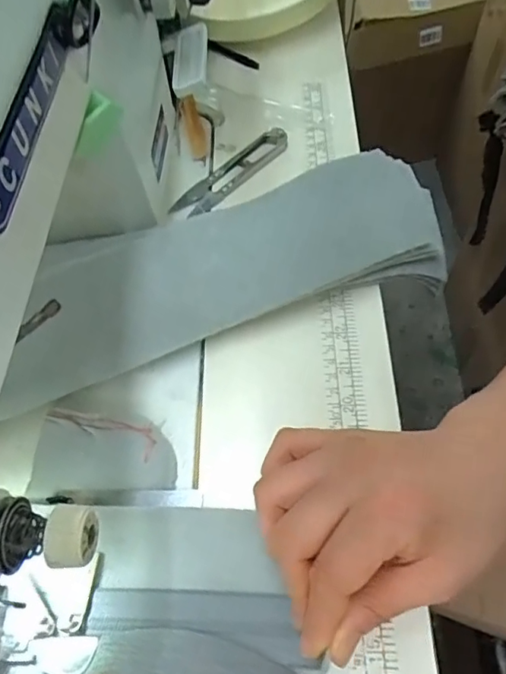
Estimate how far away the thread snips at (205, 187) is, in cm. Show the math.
Opposite edges: (173, 213), (280, 128)
Real span: about 11.0 cm
Apparent span = sqrt((280 - 173)^2 + (213 - 128)^2) = 137 px
Focal length: about 510 px
Distance from the camera = focal length * real span / apparent span = 510 * 11.0 / 137 = 40.9 cm
